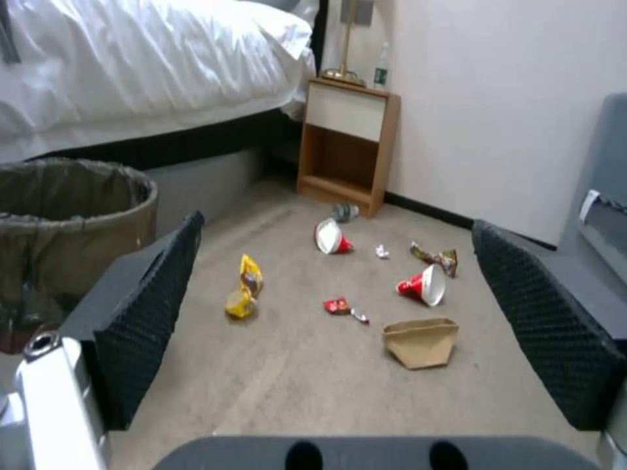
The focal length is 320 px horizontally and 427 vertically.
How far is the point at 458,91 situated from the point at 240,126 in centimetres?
99.2

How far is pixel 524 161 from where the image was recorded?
4.619 feet

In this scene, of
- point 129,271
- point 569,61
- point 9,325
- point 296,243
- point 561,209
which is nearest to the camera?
point 129,271

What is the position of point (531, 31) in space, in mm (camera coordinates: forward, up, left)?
(1299, 628, -892)

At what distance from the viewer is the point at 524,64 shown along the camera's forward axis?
4.373 ft

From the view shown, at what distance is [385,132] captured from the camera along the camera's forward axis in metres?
1.391

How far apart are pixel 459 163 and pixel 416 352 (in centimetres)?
102.5

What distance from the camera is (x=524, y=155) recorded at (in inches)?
55.29

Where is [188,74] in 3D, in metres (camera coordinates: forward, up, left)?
(0.854, 0.323, 0.341)

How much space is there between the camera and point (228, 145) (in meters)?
1.148

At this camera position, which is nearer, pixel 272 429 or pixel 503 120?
pixel 272 429

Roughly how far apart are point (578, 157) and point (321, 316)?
4.155ft

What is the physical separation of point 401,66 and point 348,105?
37.2 cm

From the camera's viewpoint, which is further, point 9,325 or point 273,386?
point 273,386

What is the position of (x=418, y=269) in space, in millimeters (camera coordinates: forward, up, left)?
(1126, -94, -364)

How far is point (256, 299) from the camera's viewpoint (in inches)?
32.51

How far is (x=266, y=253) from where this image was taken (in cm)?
103.4

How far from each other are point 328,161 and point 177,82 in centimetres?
96.5

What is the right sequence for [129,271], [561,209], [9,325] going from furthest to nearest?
[561,209] → [9,325] → [129,271]

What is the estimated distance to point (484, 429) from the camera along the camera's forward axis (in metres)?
0.605

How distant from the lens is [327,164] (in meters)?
1.696

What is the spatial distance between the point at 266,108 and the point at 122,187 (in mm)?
722

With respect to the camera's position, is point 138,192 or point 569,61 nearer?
point 138,192
